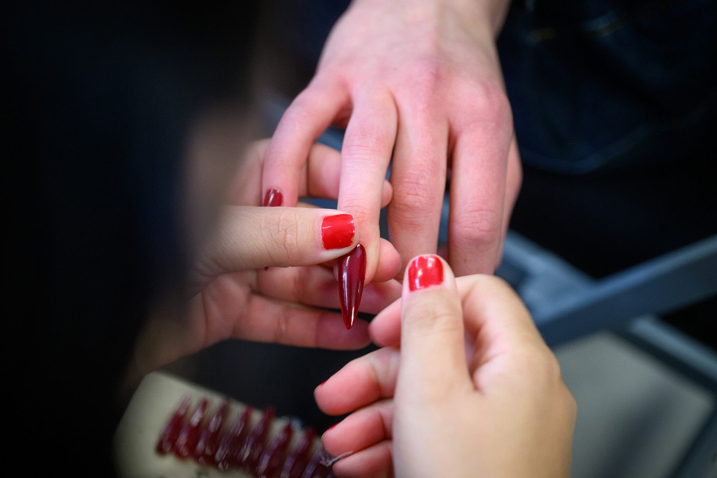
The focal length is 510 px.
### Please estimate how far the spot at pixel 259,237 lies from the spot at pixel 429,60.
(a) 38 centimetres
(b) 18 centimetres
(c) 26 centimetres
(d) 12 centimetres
d

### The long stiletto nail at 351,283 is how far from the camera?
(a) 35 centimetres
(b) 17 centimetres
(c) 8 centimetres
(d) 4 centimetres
b

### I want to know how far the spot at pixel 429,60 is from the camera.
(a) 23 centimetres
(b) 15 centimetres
a

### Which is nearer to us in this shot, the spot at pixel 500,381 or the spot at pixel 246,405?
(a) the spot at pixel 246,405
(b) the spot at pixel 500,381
b

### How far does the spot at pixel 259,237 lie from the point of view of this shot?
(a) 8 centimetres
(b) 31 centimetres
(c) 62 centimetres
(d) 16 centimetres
d

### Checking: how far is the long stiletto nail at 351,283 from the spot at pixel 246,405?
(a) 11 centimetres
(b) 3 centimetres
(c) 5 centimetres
c

